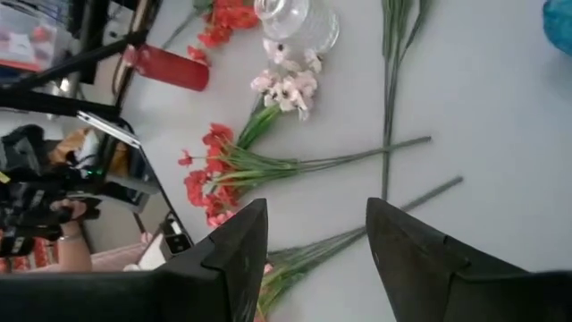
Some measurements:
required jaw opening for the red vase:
5.0 cm.
